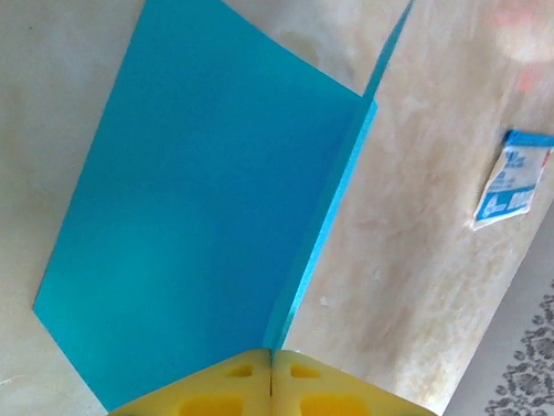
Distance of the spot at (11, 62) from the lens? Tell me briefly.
Seen from the camera, the spot at (11, 62) lies at a depth of 88 millimeters.

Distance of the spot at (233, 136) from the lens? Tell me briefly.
Seen from the camera, the spot at (233, 136) lies at a depth of 95 millimeters.

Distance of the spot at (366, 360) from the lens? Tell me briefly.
Seen from the camera, the spot at (366, 360) lies at a depth of 310 millimeters.

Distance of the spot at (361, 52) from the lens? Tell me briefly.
Seen from the camera, the spot at (361, 52) lies at a depth of 172 millimeters.

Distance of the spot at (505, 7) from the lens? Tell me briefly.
Seen from the camera, the spot at (505, 7) lies at a depth of 253 millimeters.

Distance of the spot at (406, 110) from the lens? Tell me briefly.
Seen from the camera, the spot at (406, 110) lies at a depth of 215 millimeters.

